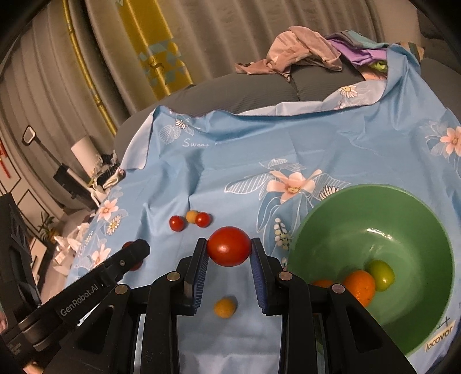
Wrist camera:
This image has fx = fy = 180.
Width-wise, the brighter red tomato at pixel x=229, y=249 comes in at 27 mm.
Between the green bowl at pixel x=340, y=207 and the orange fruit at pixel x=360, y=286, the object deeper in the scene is the green bowl.
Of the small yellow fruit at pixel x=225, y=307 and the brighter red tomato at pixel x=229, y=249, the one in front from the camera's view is the brighter red tomato.
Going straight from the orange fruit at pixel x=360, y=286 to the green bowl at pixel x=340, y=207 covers 100 mm.
